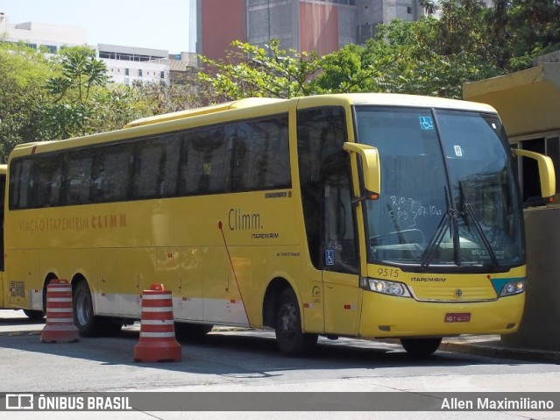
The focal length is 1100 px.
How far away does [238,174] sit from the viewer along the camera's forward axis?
55.3ft

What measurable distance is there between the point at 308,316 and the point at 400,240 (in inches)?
70.6

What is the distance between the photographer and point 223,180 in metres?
17.3

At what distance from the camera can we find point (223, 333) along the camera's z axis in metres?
22.1

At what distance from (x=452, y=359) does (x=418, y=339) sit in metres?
0.64

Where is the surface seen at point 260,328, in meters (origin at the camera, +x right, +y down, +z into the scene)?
(-0.29, 1.77, 16.39)

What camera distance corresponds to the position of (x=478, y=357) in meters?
16.5

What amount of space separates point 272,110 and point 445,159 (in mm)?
2854

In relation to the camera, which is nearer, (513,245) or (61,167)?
(513,245)

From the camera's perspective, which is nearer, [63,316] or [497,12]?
[63,316]

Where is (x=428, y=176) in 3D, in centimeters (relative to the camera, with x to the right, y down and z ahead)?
(198, -45, 1465)

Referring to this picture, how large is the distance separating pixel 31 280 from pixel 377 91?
15242 mm

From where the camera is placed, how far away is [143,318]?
48.0ft

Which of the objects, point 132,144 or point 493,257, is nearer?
point 493,257

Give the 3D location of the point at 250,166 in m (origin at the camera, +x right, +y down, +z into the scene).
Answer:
(-0.45, -0.66, 16.62)

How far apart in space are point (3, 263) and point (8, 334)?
4270mm

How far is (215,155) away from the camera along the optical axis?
1748 cm

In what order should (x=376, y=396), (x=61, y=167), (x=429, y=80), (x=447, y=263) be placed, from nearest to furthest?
(x=376, y=396)
(x=447, y=263)
(x=61, y=167)
(x=429, y=80)

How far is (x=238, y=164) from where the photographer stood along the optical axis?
16843mm

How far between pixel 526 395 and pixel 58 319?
9777 millimetres

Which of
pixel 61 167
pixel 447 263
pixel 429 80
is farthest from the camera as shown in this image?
pixel 429 80

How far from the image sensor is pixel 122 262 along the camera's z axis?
20233 mm

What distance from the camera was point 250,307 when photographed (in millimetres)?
16625
